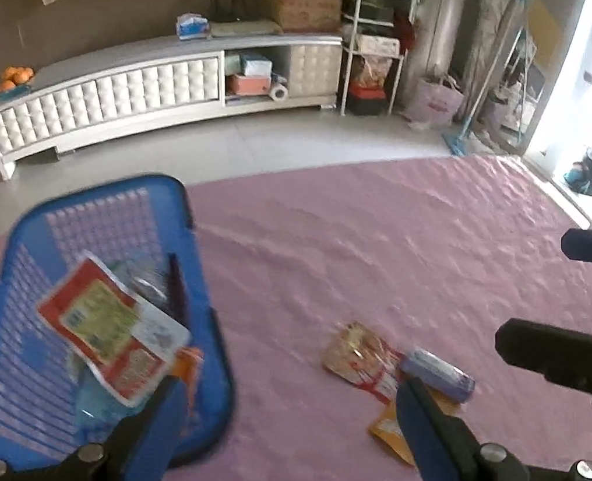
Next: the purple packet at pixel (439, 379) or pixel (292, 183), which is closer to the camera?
the purple packet at pixel (439, 379)

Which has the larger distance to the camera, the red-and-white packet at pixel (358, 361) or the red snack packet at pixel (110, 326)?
the red-and-white packet

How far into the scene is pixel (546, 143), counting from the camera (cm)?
159.0 cm

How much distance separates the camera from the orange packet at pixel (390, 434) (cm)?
27.7 cm

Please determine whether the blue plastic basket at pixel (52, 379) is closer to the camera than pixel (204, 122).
yep

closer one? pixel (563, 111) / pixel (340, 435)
pixel (340, 435)

